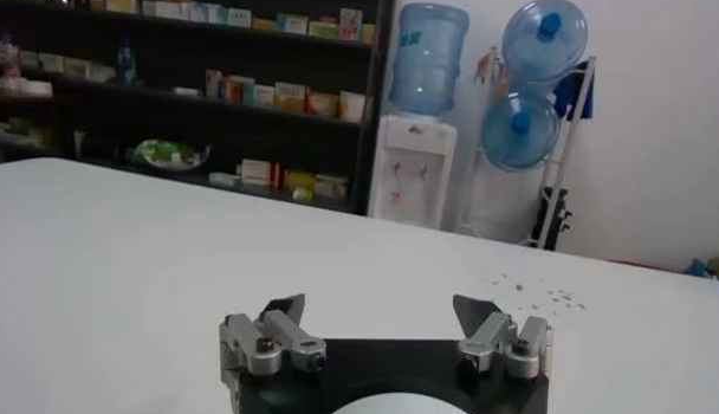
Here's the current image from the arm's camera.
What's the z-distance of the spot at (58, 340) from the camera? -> That's 30 centimetres.
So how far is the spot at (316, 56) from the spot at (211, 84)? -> It's about 54 centimetres.
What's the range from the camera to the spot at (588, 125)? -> Close to 170 centimetres.
